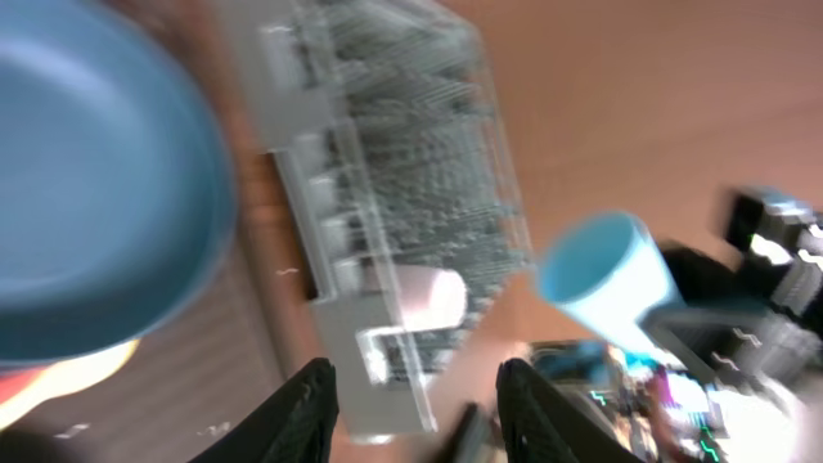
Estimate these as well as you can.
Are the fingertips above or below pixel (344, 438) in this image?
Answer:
In the image, the fingertips are above pixel (344, 438).
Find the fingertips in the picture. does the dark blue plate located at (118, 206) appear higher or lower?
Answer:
In the picture, the dark blue plate located at (118, 206) appears higher than the fingertips.
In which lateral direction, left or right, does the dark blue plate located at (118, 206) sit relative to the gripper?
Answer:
Going by the photo, left.
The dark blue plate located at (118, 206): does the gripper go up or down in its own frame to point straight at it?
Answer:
Go down.
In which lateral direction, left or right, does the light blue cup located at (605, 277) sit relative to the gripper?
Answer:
Going by the photo, right.
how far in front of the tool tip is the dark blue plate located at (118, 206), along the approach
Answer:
About 18 cm.
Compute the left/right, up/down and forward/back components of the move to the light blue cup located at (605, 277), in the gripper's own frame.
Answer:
Move the gripper 12 cm right, 7 cm down and 16 cm forward.
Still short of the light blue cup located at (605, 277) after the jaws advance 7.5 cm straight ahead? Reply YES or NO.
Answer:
YES
